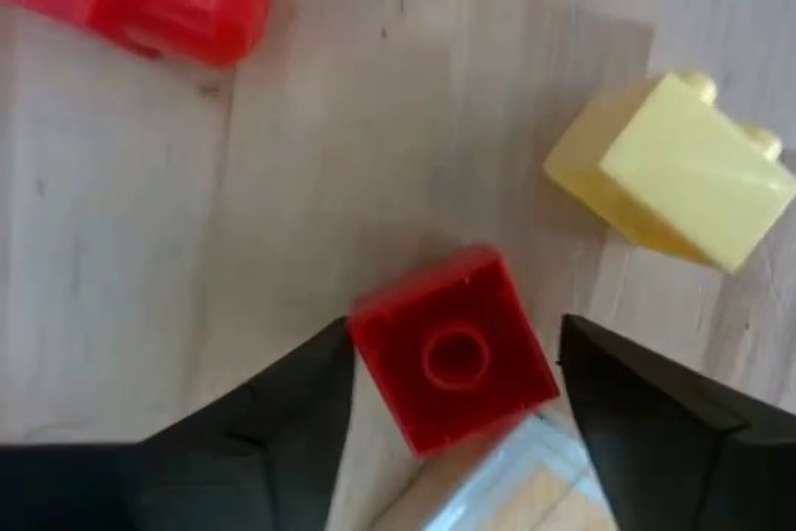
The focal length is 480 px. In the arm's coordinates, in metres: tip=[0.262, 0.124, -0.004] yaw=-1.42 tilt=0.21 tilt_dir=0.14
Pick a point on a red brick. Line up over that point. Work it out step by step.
Red brick: pixel (453, 366)
Where the gripper would land: (470, 346)
Offset right in the picture: about -0.005 m
Offset up in the picture: about 0.000 m
Picture right, in the arm's axes = (cos(yaw), sin(yaw)) = (cos(-1.42), sin(-1.42)) = (0.150, -0.989)
Picture up, in the arm's axes = (-sin(yaw), cos(yaw)) = (0.989, 0.150)
Move = offset right * picture right + offset up * picture up = -0.005 * (0.150, -0.989) + 0.000 * (0.989, 0.150) = (-0.001, 0.005) m
New position = tip + move = (0.262, 0.124) + (-0.001, 0.005) = (0.261, 0.129) m
Distance to move = sqrt((-0.001)^2 + 0.005^2) = 0.005 m
Lined up before the move (within 0.02 m)? 0.005 < 0.02, so yes
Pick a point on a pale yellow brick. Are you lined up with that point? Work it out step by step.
Pale yellow brick: pixel (677, 170)
Where the gripper would land: (470, 346)
Offset right in the picture: about 0.032 m
Offset up in the picture: about 0.038 m
Picture right, in the arm's axes = (cos(yaw), sin(yaw)) = (cos(-1.42), sin(-1.42)) = (0.150, -0.989)
Picture up, in the arm's axes = (-sin(yaw), cos(yaw)) = (0.989, 0.150)
Move = offset right * picture right + offset up * picture up = 0.032 * (0.150, -0.989) + 0.038 * (0.989, 0.150) = (0.042, -0.026) m
New position = tip + move = (0.262, 0.124) + (0.042, -0.026) = (0.304, 0.098) m
Distance to move = sqrt(0.042^2 + (-0.026)^2) = 0.049 m
Lined up (within 0.02 m)? 0.049 >= 0.02, so no
